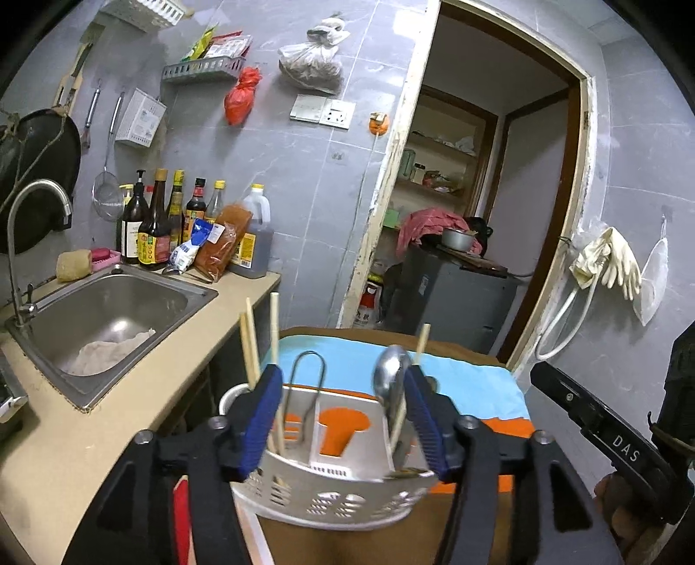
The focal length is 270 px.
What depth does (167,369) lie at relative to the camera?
12.41 inches

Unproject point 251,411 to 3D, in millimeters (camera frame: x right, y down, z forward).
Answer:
(-32, 38, 84)

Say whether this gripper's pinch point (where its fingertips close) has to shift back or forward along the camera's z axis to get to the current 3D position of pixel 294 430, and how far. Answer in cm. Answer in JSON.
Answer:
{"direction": "forward", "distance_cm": 8.0}

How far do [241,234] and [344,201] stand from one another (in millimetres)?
295

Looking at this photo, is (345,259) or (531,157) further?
(531,157)

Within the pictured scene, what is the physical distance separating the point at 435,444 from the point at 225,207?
764 mm

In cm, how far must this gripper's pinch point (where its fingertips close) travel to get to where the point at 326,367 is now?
28.8

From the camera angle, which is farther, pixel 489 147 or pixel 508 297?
pixel 489 147

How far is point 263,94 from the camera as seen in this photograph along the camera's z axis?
588 millimetres

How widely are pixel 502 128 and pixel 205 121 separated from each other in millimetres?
2034

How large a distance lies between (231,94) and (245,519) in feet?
2.90

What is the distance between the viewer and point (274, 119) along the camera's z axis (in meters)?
0.62

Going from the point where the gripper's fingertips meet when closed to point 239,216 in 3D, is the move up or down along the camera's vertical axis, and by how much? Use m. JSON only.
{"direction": "up", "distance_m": 0.259}

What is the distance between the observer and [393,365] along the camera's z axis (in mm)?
213

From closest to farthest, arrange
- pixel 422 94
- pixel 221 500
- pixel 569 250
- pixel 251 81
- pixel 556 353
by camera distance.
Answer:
1. pixel 221 500
2. pixel 251 81
3. pixel 569 250
4. pixel 556 353
5. pixel 422 94

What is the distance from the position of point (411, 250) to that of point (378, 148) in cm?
96.8

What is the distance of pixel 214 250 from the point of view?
0.62 meters

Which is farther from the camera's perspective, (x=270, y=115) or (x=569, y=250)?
(x=569, y=250)

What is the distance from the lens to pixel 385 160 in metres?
0.67

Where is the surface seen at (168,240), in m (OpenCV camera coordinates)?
(-0.469, -0.166, 0.593)

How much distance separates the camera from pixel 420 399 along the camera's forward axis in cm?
9.5

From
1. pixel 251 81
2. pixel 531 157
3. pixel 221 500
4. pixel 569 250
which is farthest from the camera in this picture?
pixel 531 157

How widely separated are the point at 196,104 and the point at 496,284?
1.47 metres

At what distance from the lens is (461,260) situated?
126.3 centimetres

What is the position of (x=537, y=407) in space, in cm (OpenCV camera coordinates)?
(78.1, 42.2, 81.1)

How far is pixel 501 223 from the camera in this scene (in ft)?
4.87

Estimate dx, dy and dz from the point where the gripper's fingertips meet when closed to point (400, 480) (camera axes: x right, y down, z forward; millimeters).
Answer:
(36, 79, 11)
